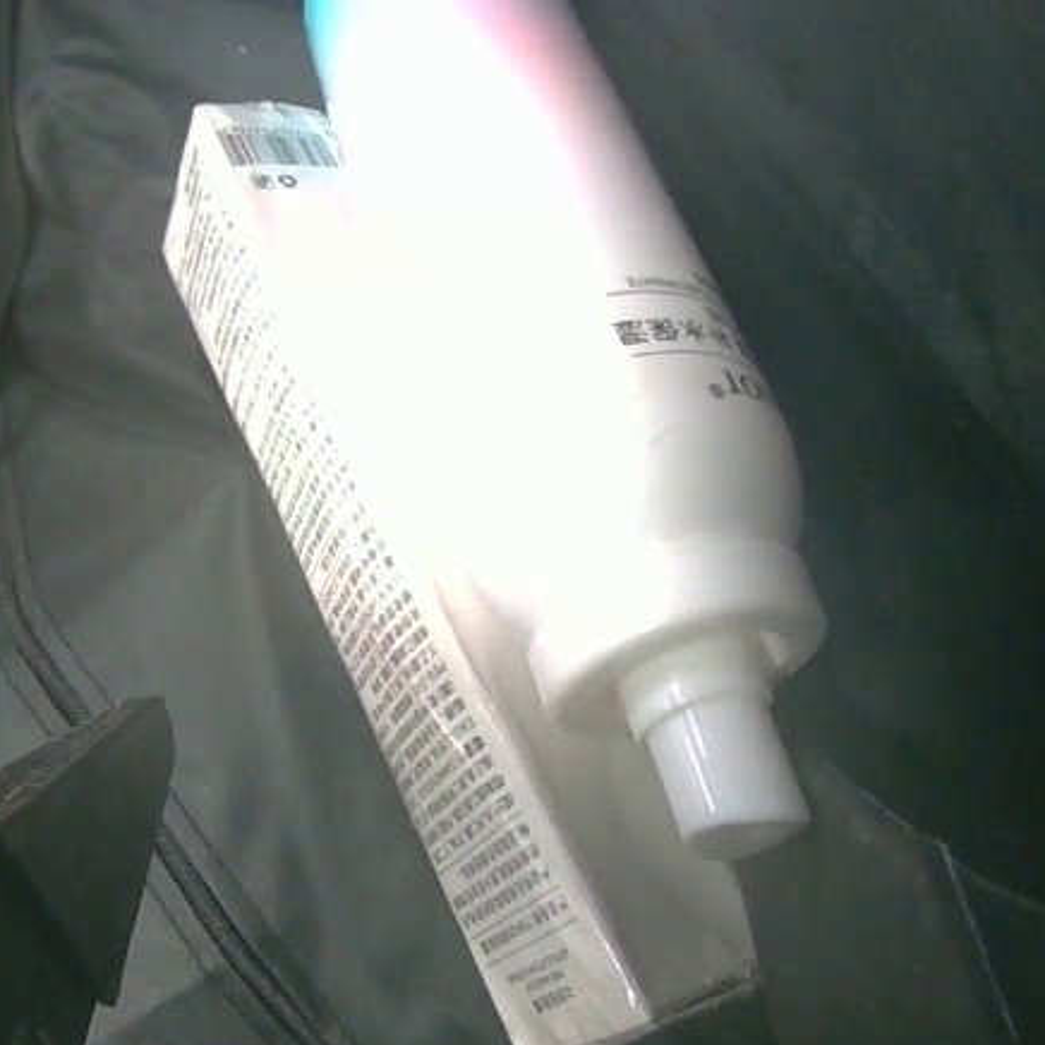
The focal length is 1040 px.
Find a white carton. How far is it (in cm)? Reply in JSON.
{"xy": [597, 911], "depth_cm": 12.6}
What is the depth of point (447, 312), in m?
0.132
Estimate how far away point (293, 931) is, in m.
0.202
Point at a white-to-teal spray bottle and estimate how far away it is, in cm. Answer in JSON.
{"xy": [597, 442], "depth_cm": 11.6}
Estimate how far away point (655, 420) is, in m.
0.115
